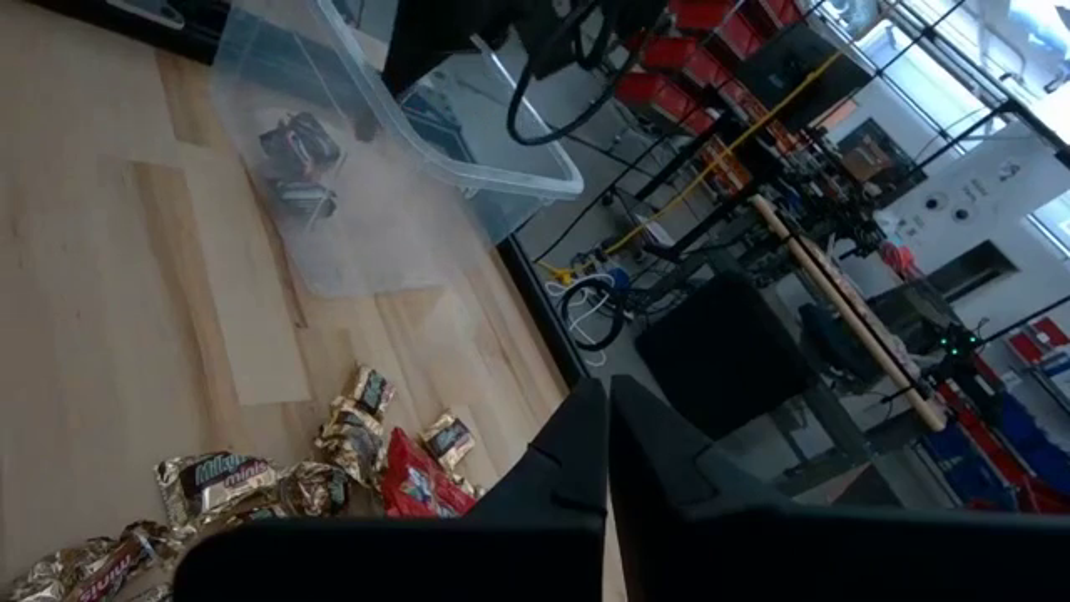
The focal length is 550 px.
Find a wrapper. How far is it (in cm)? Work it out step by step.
Position in the image: (447, 437)
Edge pixels: (433, 425), (464, 455)
Size in the image = √((464 - 433)² + (455 - 425)²) = 43 px
True size ≈ 2.9 cm
Depth = focal length · true size / size in the image = 550 · 2.9 / 43 = 37.1 cm
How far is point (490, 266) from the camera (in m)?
0.551
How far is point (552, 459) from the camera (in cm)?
7.0
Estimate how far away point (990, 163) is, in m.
3.552
